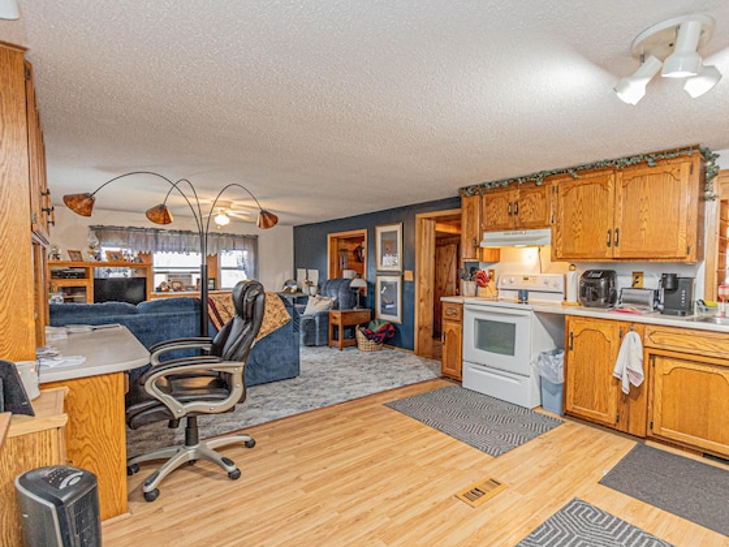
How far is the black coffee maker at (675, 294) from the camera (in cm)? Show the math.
Edge pixels: (676, 274), (676, 315)
Actual size ≈ 31.2 cm
Size in the image = 315 - 274 = 41 px
Focal length ≈ 400 px
Distance from the camera = focal length · actual size / size in the image = 400 · 31.2 / 41 = 304.4 cm
